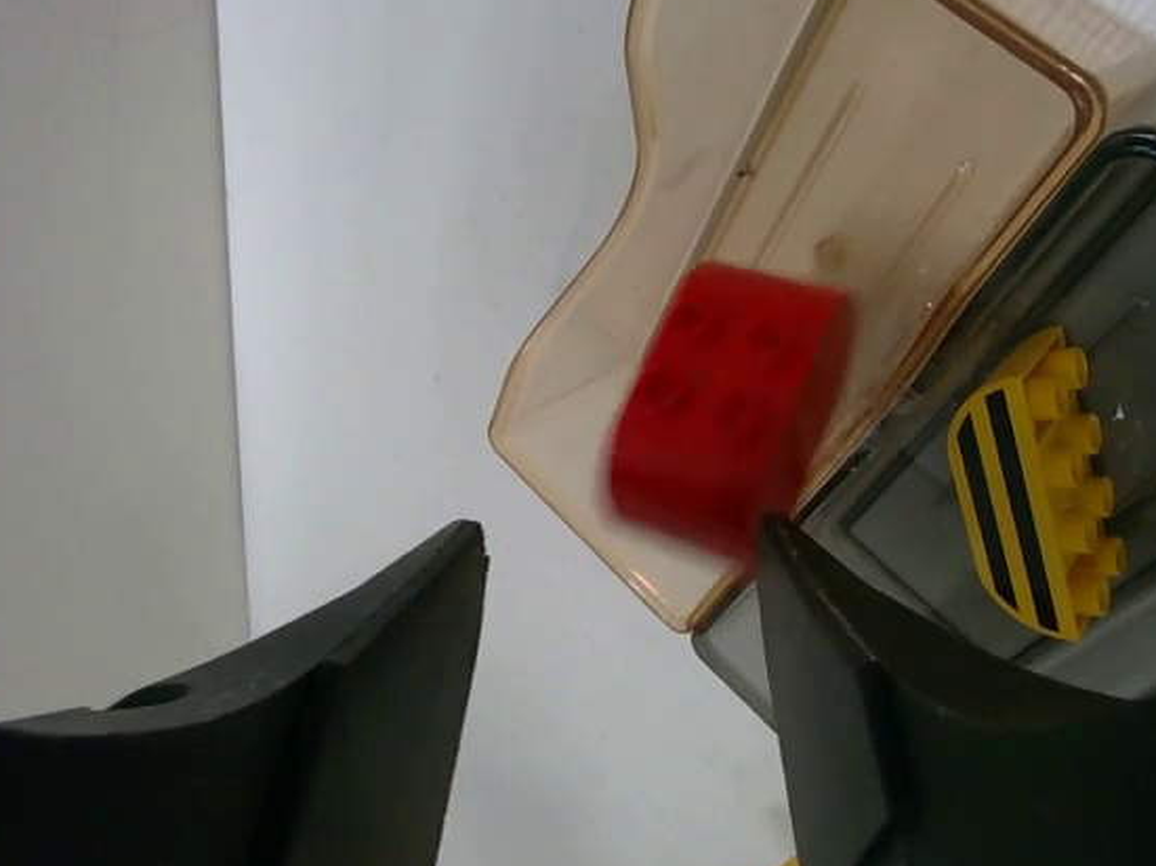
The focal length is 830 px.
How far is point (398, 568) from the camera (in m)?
0.12
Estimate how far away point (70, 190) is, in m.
0.35
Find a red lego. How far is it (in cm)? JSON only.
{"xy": [736, 389], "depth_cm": 15.9}
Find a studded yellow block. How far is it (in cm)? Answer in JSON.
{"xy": [1020, 436], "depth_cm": 17.1}
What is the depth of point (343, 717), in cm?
8.3
